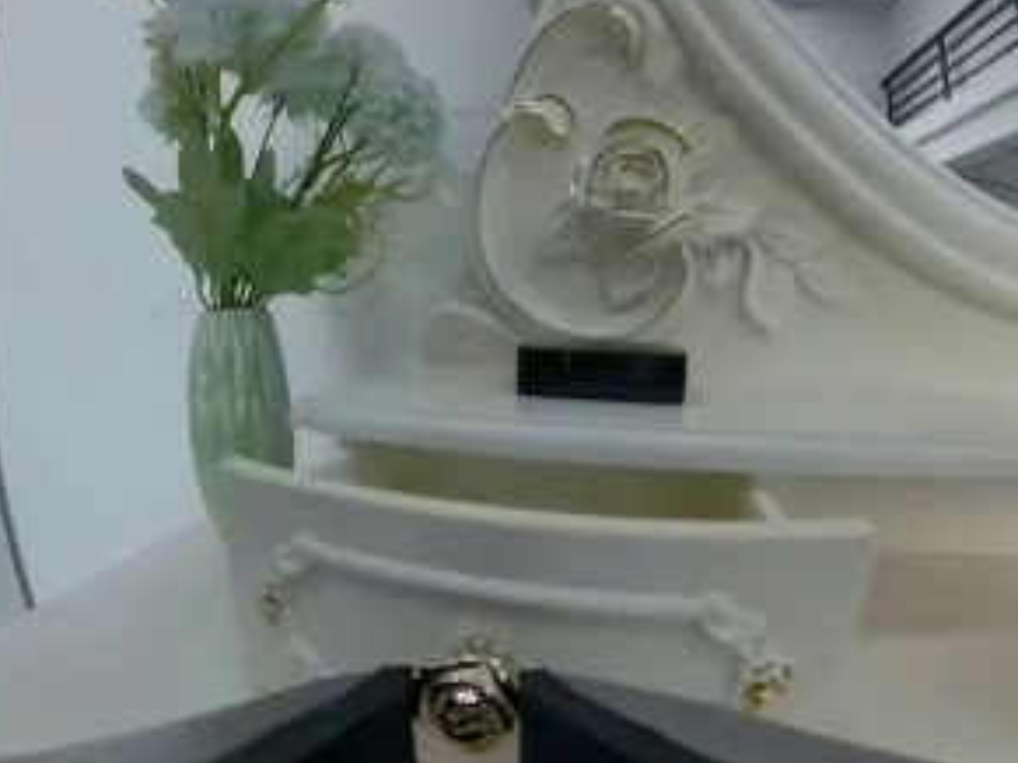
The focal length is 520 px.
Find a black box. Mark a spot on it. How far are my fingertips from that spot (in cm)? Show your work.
Where the fingertips would meet: pixel (433, 657), depth ≈ 10.7 cm
Black box: pixel (599, 372), depth ≈ 18.9 cm
Ahead = object depth − fingertip depth = 18.9 − 10.7 = 8.2 cm
Right of the fingertips ≈ 5.6 cm
Down from the fingertips ≈ -6.6 cm
Distance = √(ahead² + right² + down²) = √(8.2² + 5.6² + (-6.6)²) = 11.9 cm
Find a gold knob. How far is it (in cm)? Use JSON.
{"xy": [467, 694], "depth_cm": 10.1}
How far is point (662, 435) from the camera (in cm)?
15.1
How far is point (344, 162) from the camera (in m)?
0.231
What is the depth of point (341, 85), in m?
0.209
